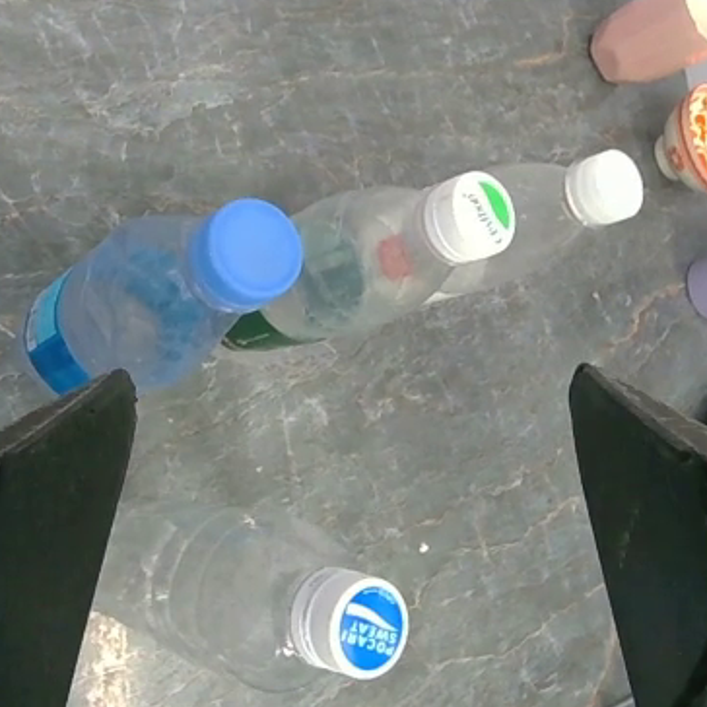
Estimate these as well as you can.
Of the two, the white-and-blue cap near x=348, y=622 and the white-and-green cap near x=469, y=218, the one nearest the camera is the white-and-blue cap.
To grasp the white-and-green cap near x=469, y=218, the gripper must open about 3.6 cm.
